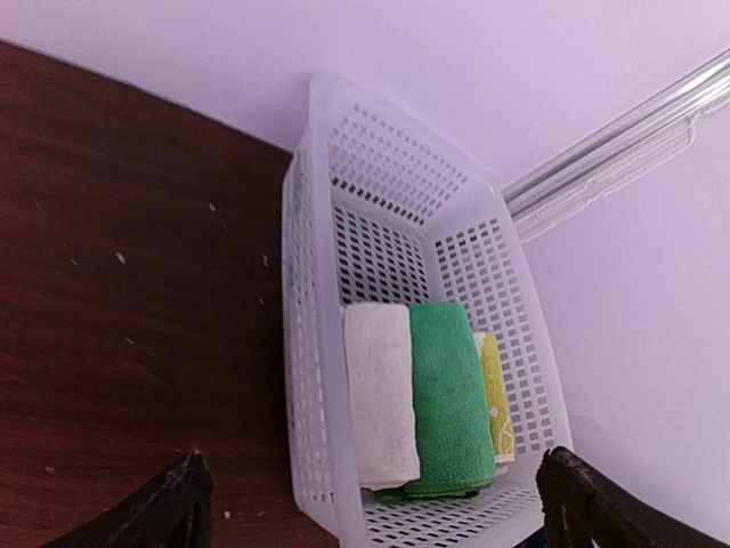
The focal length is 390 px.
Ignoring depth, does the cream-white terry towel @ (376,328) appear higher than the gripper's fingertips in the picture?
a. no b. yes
b
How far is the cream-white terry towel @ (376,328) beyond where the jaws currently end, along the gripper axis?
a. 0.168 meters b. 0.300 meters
a
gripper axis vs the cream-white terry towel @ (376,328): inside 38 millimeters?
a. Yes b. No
b
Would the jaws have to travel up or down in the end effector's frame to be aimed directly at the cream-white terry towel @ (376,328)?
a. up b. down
b
